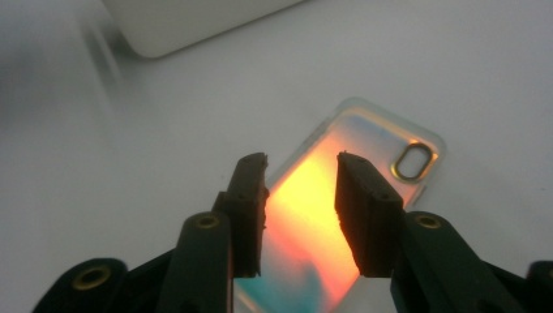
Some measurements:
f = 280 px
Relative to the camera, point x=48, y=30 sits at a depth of 286 mm.
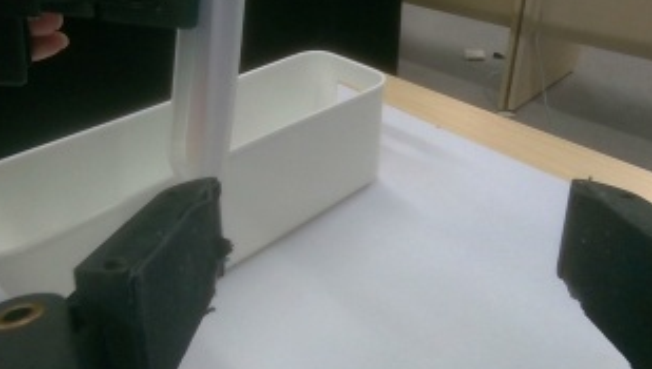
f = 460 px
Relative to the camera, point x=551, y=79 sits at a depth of 1998 mm.
